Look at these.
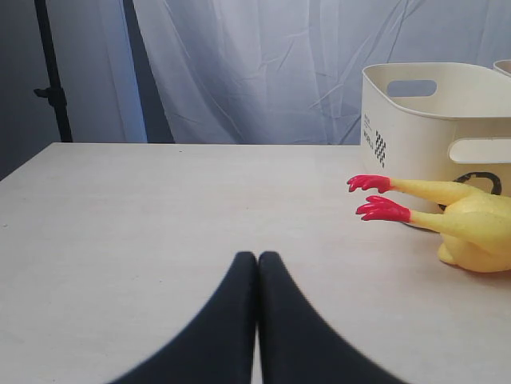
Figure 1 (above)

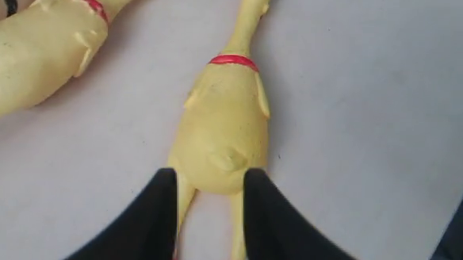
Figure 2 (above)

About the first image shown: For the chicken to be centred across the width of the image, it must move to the left.
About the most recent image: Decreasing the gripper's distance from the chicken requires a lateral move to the left.
